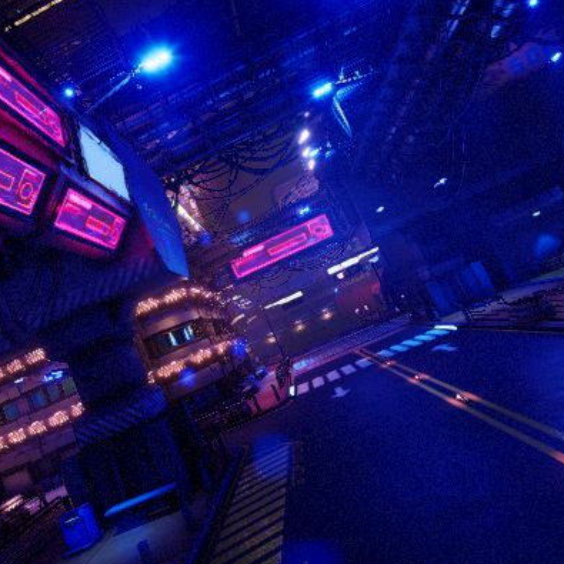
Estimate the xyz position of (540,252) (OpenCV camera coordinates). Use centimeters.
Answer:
(1785, -209, 3518)

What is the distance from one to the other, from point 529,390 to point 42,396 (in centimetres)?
3072

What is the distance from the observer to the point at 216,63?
24.9 m

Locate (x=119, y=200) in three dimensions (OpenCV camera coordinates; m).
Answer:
(-5.39, -2.67, 14.40)

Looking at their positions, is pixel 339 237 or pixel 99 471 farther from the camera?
pixel 339 237

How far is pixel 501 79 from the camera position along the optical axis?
38439 mm

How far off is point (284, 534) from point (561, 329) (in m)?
13.2

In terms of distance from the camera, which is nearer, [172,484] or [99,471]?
[172,484]

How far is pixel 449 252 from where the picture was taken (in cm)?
3609

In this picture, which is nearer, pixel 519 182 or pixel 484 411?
pixel 484 411

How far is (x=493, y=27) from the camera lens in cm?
1727

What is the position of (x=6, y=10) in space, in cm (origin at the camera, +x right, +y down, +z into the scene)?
(-598, -588, 919)

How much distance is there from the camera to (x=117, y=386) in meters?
16.2

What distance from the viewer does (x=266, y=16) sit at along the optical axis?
78.9 feet

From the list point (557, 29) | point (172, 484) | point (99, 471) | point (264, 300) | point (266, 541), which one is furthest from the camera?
point (264, 300)

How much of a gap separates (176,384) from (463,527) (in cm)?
2537

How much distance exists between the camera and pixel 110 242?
14.3 meters

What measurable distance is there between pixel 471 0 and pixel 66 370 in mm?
18016

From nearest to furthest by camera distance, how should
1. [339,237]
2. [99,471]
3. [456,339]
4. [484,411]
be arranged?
[484,411]
[99,471]
[456,339]
[339,237]

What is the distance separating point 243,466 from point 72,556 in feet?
20.9

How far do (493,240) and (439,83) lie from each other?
17.4 m

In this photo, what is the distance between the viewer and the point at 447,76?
20.8 meters

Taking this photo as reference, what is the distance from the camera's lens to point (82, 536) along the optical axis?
13.7m
